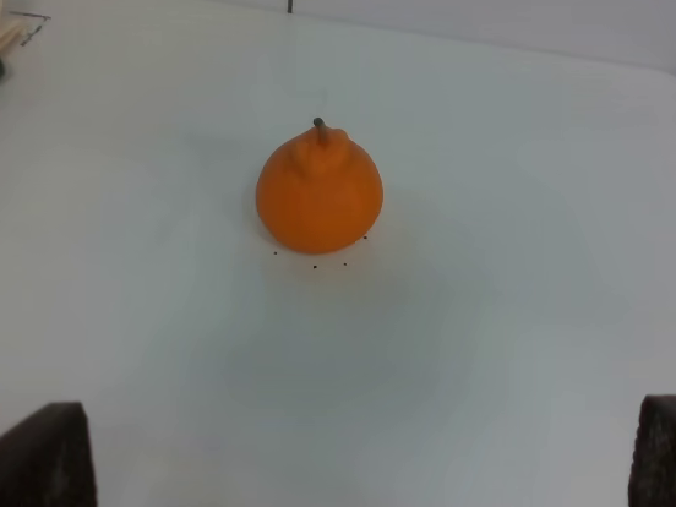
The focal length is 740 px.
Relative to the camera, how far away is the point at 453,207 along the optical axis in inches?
20.78

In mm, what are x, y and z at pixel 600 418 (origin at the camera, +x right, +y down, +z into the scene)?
(146, 92, 417)

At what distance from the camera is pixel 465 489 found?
382mm

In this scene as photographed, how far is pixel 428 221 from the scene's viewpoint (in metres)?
0.52

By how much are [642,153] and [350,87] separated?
234mm

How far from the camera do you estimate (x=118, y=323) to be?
43.7cm

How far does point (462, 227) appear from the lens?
0.52 meters

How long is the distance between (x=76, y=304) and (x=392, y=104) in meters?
0.29

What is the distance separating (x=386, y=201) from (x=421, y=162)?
52mm

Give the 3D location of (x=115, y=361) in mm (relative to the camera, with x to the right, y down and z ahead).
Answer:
(-124, 61, 419)

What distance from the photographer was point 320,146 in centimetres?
45.9

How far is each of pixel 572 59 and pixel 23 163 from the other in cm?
45.8

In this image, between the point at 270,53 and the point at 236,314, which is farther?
the point at 270,53

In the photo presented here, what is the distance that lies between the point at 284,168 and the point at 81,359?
0.539 ft

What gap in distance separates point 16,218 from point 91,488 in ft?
1.34

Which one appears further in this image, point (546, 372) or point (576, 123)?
point (576, 123)

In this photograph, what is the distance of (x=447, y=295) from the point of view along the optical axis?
473mm

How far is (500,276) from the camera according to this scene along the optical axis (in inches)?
19.18

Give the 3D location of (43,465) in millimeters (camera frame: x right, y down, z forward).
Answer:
(-40, 29, 101)

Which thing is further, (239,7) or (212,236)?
(239,7)

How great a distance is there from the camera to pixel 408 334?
450 millimetres
